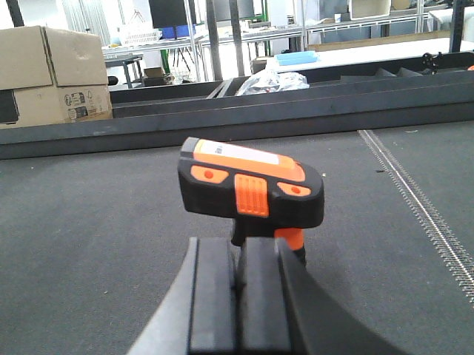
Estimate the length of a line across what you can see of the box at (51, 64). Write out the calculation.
Actual size ≈ 22.2 cm
Edge pixels: (49, 28), (56, 123)
Size in the image = √((56 - 49)² + (123 - 28)²) = 95 px
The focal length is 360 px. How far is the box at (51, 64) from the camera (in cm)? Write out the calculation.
Depth = focal length · actual size / size in the image = 360 · 22.2 / 95 = 84.1 cm
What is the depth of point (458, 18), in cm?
171.5
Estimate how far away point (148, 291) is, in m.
0.41
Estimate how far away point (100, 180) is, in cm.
72.5
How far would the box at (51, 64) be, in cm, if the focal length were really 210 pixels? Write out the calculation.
Depth = focal length · actual size / size in the image = 210 · 22.2 / 95 = 49.1 cm
